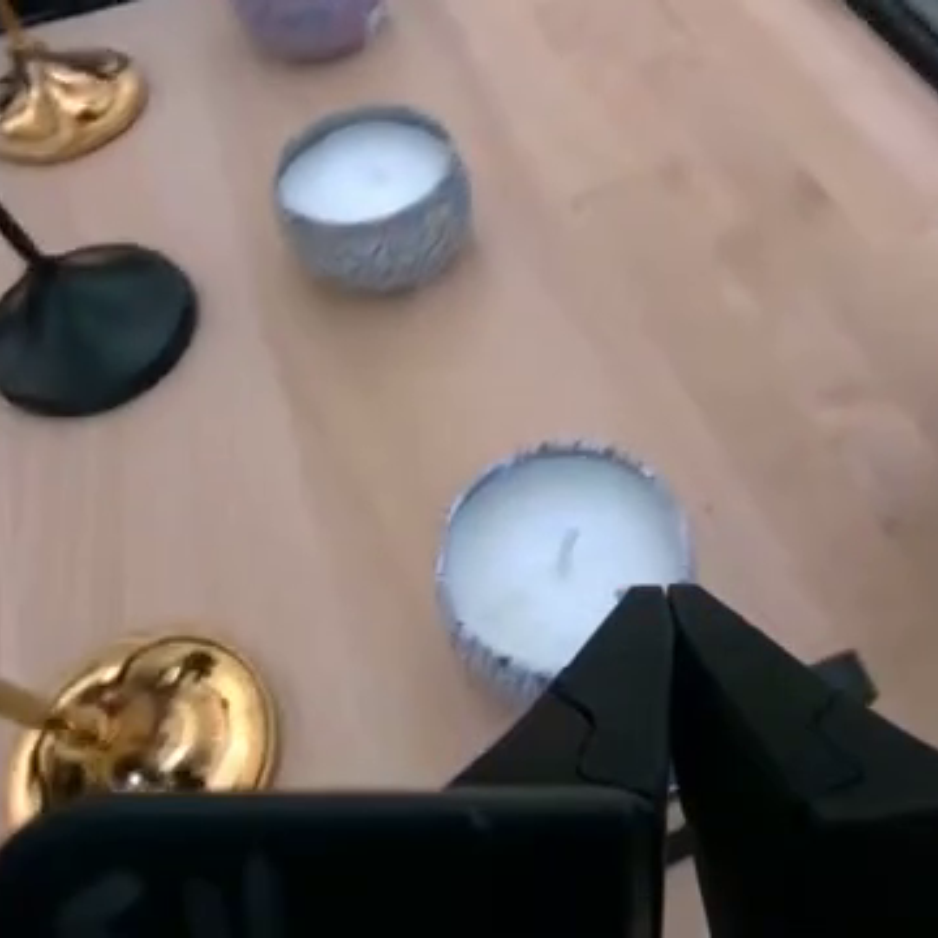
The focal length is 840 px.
Operator: What would you say the width of the white candle at pixel (376, 165) is? Roughly is fine. Spell it out.
Robot: five centimetres
Operator: Which one is deeper in the image, the white candle at pixel (376, 165) or the gold candle stick holder at pixel (69, 102)?
Robot: the gold candle stick holder
